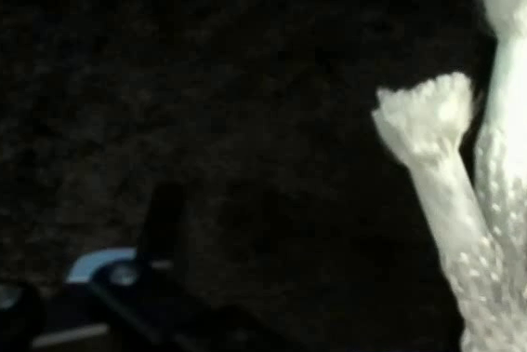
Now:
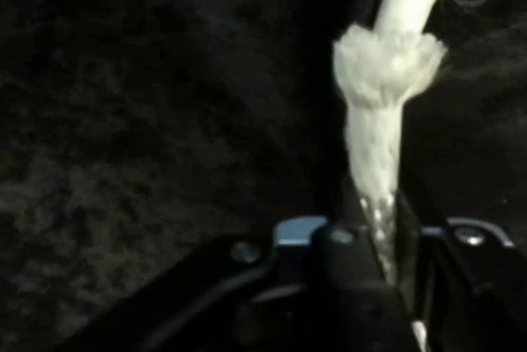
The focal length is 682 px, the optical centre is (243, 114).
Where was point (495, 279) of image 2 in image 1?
on the gripper
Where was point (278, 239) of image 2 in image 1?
on the gripper
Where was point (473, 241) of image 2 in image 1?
on the gripper
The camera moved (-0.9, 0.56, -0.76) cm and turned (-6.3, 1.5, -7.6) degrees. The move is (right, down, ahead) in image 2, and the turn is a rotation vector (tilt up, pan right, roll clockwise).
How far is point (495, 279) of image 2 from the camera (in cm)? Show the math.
Match in image 1: it moves with the camera, so can't triangulate
Estimated depth ≈ 11.4 cm
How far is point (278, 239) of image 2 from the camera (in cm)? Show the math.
Match in image 1: it moves with the camera, so can't triangulate
Estimated depth ≈ 12.8 cm
